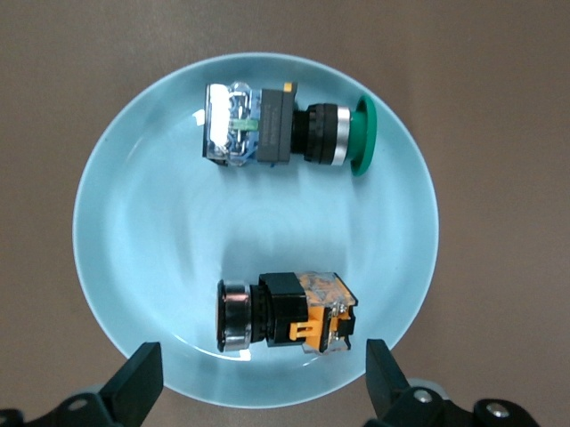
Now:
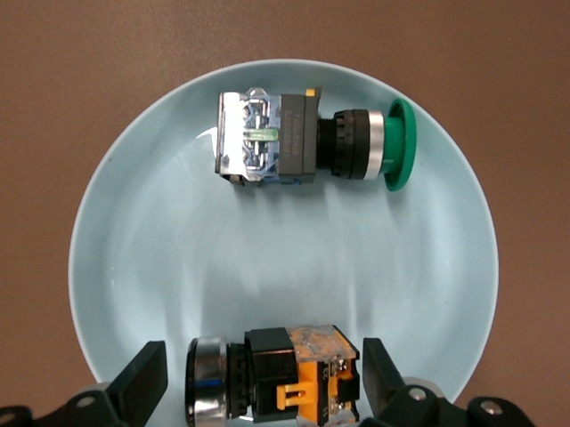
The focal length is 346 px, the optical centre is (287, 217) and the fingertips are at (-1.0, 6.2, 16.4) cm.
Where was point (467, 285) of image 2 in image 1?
[413, 255]
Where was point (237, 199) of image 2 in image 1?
[221, 176]
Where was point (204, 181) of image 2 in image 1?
[191, 158]
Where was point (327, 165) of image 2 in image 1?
[300, 151]
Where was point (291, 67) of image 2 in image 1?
[271, 60]
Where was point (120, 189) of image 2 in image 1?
[116, 165]
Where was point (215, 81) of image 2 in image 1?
[202, 70]
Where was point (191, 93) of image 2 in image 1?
[180, 80]
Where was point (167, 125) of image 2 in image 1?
[158, 108]
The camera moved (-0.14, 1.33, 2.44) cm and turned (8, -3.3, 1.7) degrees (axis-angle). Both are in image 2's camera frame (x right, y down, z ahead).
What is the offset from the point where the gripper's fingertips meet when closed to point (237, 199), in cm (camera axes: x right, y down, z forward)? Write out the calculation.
In image 1: (221, 176)
Lens distortion: small
Corrected for the turn = (221, 176) rotated by (-8, 3.3, -1.7) degrees = (241, 226)
Parallax in y = 226 - 199 = 27 px
Pixels from centre = 226 - 217 = 9 px
Depth = (focal length × move down - pixels from centre × move ahead) / parallax = (346 × 1.33 - 9 × 2.44) / 27 = (460.18 - 21.96) / 27 = 438.22 / 27 = 16.2 cm
Right of the camera = (x - centre x) × depth / focal length = (237 - 287) × 16.2 / 346 = -2.3 cm
Down from the camera = (y - centre y) × depth / focal length = (199 - 217) × 16.2 / 346 = -0.8 cm
From the fingertips = (right, down, depth) - fingertips = (-2.3, -0.8, 16.2) - (-1.0, 6.2, 16.4) = (-1.3, -7.0, -0.2) cm
Between the fingers? no
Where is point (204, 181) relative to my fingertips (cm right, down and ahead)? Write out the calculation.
In image 1: (191, 158)
Lens distortion: small
Corrected for the turn = (191, 158) rotated by (-8, 3.3, -1.7) degrees = (212, 210)
Parallax in y = 210 - 181 = 29 px
Pixels from centre = 210 - 217 = -7 px
Depth = (focal length × move down - pixels from centre × move ahead) / parallax = (346 × 1.33 - (-7) × 2.44) / 29 = (460.18 - (-17.08)) / 29 = 477.26 / 29 = 16.5 cm
Right of the camera = (x - centre x) × depth / focal length = (204 - 287) × 16.5 / 346 = -4.0 cm
Down from the camera = (y - centre y) × depth / focal length = (181 - 217) × 16.5 / 346 = -1.7 cm
From the fingertips = (right, down, depth) - fingertips = (-4.0, -1.7, 16.5) - (-1.0, 6.2, 16.4) = (-3.0, -7.9, 0.1) cm
Between the fingers? no
